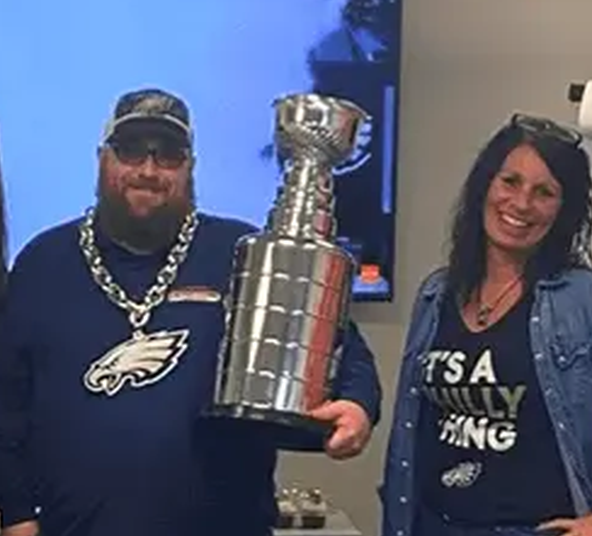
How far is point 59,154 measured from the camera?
13.9ft

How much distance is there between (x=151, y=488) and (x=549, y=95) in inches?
75.3

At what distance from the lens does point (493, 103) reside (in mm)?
4428

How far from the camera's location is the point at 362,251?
432 centimetres

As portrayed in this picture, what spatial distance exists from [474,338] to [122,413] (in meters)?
0.65

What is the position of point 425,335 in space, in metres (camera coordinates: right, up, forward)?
(0.22, -0.12, 3.25)

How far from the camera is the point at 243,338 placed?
2803 mm

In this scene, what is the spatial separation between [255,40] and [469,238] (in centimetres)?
117

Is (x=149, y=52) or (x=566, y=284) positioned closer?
(x=566, y=284)

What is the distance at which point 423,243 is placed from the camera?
14.5 feet

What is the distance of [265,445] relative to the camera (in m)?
2.96

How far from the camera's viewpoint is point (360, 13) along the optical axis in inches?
168

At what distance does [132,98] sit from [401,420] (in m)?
0.73

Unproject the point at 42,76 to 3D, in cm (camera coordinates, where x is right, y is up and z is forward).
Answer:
(-58, 43, 423)

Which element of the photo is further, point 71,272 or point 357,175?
point 357,175

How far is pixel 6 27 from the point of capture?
422 cm

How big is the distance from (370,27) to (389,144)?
0.87 ft

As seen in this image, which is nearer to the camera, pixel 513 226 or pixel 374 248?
pixel 513 226

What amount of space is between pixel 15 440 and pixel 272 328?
49 centimetres

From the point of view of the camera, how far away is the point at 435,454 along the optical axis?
10.4 ft

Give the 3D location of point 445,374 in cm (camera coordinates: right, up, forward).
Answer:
(25, -18, 318)
